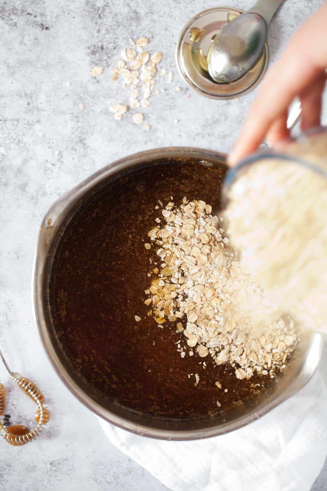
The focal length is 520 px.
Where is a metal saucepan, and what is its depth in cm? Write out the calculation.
Pixel: (82, 385)
Edges: (64, 196), (227, 432)
Size in the image = sqrt((227 - 64)^2 + (432 - 196)^2) = 287 px
Physical size ≈ 20.0 cm
Distance = focal length * physical size / size in the image = 520 * 20.0 / 287 = 36.2 cm
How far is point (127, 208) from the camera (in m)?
0.386
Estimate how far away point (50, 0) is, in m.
0.392
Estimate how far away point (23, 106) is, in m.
0.398
